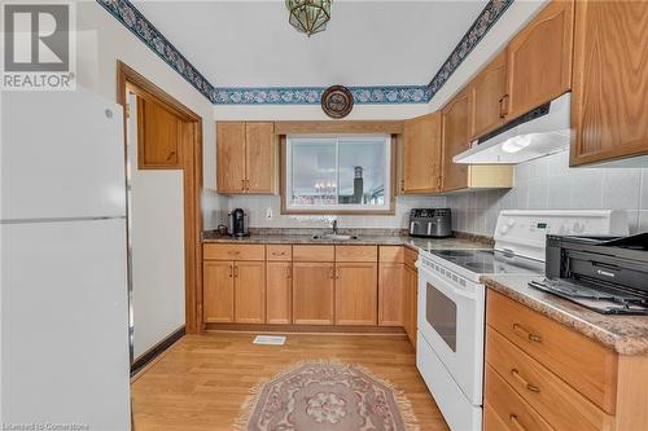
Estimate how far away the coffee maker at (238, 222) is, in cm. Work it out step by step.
Endpoints: (238, 207), (238, 237)
Real size ≈ 32.1 cm
Size in the image = 237 - 207 = 30 px
Focal length ≈ 280 px
Depth = focal length · real size / size in the image = 280 · 32.1 / 30 = 299.6 cm
